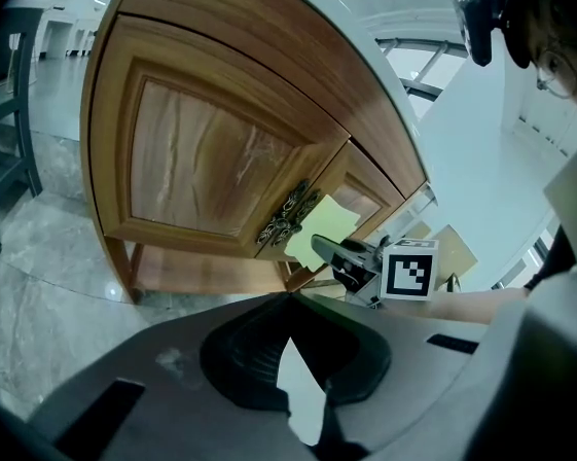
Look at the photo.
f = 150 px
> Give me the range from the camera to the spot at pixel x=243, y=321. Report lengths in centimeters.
The camera is 7.0 centimeters from the spot at pixel x=243, y=321.
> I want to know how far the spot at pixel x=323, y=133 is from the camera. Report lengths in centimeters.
Depth: 15.9 centimeters.
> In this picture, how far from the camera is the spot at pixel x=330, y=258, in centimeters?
Estimated at 24.3 centimeters.
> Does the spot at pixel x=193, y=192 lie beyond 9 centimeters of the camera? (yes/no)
yes
